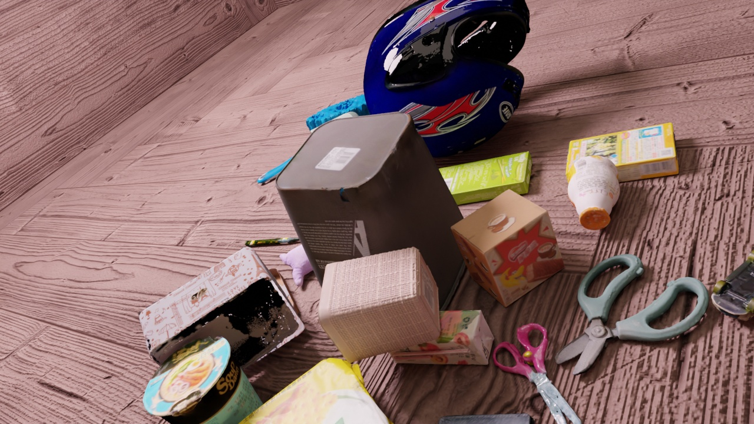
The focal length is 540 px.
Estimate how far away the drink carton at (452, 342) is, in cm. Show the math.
Opposite edges: (391, 354), (490, 354)
Real size parallel to the image plane ≈ 11.4 cm
Size in pixels = 490 − 391 = 99 px
Depth = focal length × real size ÷ size in pixels = 540 × 11.4 ÷ 99 = 62.2 cm
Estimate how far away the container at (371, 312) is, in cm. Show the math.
Opposite edges: (318, 317), (438, 293)
Real size parallel to the image plane ≈ 13.6 cm
Size in pixels = √((438 − 318)² + (317 − 293)²) = 122 px
Depth = focal length × real size ÷ size in pixels = 540 × 13.6 ÷ 122 = 60.2 cm
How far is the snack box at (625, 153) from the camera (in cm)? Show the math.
Opposite edges: (566, 165), (676, 149)
Real size parallel to the image plane ≈ 15.8 cm
Size in pixels = √((676 − 566)² + (165 − 149)²) = 111 px
Depth = focal length × real size ÷ size in pixels = 540 × 15.8 ÷ 111 = 76.9 cm
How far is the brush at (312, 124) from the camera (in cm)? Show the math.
Opposite edges: (256, 181), (366, 106)
Real size parallel to the image plane ≈ 30.4 cm
Size in pixels = √((366 − 256)² + (181 − 106)²) = 133 px
Depth = focal length × real size ÷ size in pixels = 540 × 30.4 ÷ 133 = 123.4 cm
